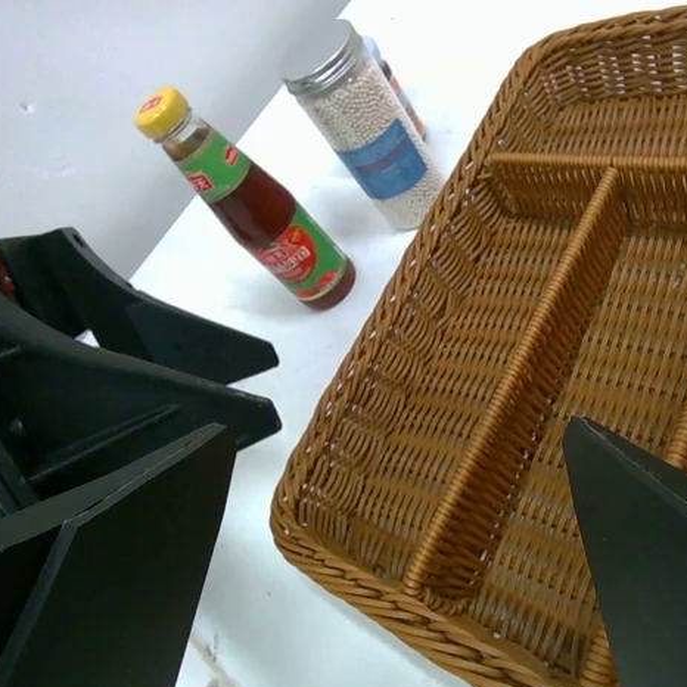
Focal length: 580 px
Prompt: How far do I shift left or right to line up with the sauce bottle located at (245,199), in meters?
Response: left: 0.108m

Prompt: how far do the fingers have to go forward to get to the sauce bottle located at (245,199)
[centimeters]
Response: 24.9cm

